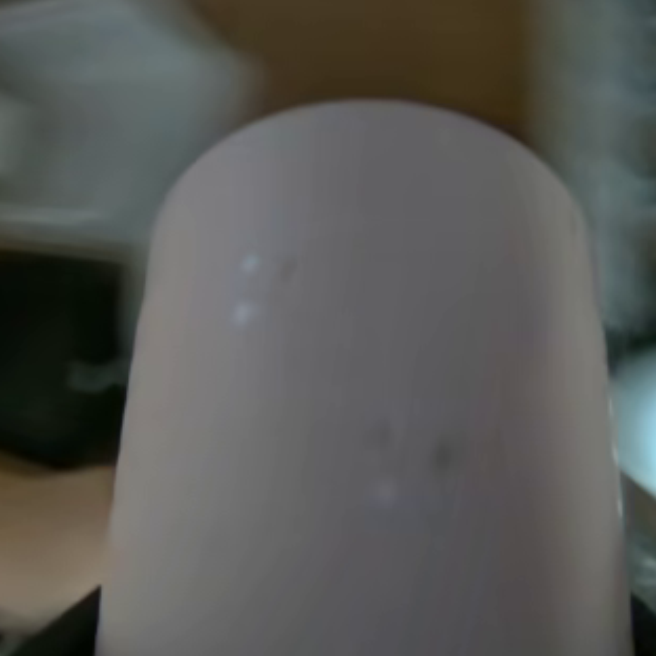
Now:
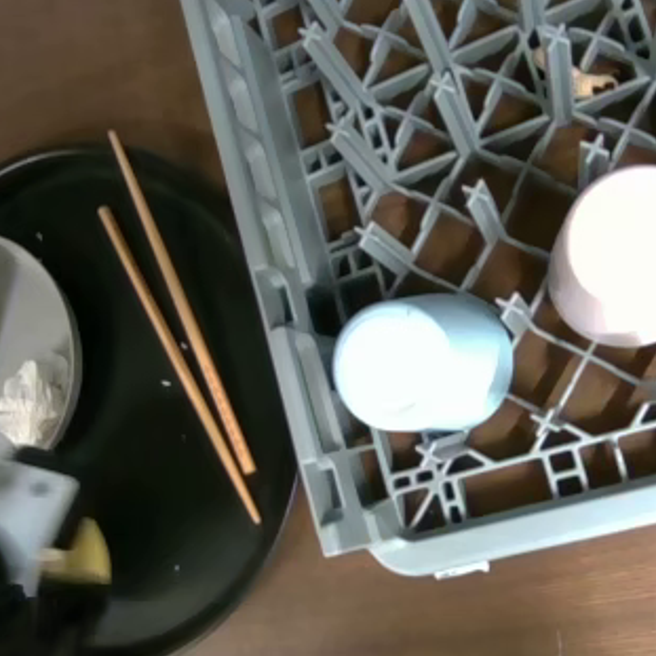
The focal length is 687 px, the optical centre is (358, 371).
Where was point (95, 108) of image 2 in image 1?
[436, 92]
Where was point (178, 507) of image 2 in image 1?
hidden
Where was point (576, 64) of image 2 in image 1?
out of view
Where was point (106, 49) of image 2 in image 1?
[465, 36]
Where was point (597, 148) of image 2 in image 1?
out of view
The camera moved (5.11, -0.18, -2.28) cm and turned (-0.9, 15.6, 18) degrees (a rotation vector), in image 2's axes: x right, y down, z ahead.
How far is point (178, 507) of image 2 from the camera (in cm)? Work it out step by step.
Match in image 1: hidden, so can't triangulate
Estimated depth ≈ 45.3 cm
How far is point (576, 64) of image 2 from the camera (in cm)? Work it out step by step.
Match in image 1: out of view, so can't triangulate
Estimated depth ≈ 36.9 cm
